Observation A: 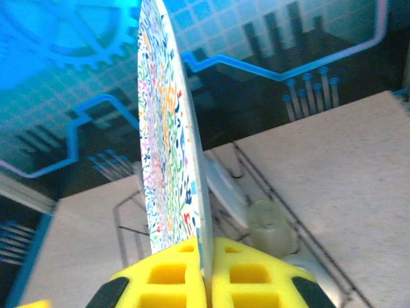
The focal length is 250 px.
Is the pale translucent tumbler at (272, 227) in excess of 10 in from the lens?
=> Yep
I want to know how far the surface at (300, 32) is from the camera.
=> About 19.5 in
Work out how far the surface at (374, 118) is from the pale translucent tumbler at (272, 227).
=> About 15.3 in
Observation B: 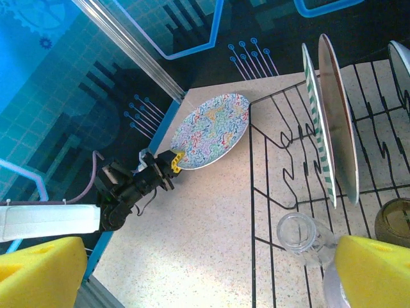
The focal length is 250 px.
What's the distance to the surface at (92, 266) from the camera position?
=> About 30.7 in
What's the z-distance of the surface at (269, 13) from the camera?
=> About 21.7 in
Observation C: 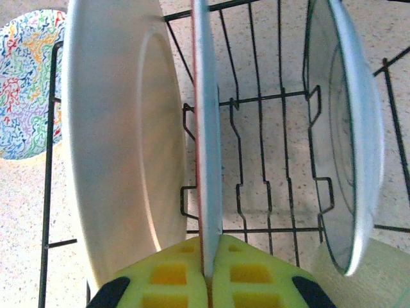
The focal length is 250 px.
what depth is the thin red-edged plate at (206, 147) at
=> About 2.5 in
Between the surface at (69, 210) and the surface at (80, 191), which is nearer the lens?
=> The surface at (80, 191)
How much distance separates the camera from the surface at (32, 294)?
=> About 13.7 in
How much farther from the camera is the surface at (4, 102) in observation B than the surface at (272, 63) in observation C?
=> 12.0 in
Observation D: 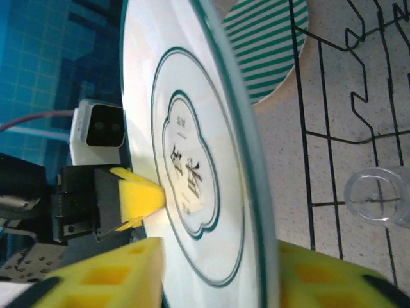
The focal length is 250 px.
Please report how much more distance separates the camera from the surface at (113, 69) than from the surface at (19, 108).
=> About 4.0 in
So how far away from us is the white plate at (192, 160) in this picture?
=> About 5.3 in
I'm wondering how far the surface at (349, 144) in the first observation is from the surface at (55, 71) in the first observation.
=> About 26.7 in
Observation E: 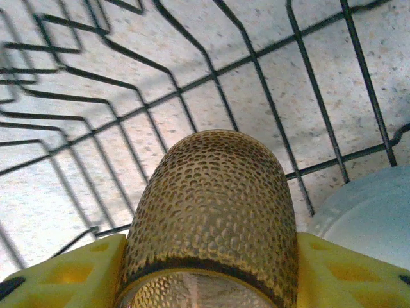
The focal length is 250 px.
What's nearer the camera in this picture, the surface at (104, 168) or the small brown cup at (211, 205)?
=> The small brown cup at (211, 205)
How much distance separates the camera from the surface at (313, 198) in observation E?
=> About 7.2 in
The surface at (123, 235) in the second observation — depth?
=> About 29.4 in
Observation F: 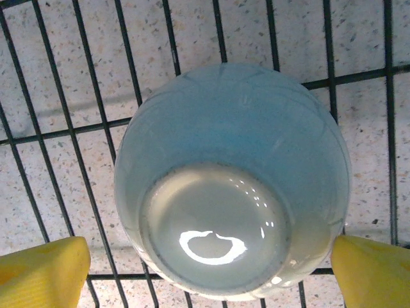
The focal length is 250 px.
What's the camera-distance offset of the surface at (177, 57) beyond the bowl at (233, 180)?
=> About 3.2 in
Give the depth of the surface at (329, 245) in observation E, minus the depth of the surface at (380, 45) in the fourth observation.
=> -10.4 in
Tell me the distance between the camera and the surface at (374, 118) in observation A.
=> About 22.6 in
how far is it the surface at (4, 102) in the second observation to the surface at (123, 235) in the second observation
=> About 18.5 in
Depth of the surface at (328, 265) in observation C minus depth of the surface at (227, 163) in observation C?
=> About -3.9 in
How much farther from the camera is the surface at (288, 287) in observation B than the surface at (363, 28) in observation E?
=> 10.7 in
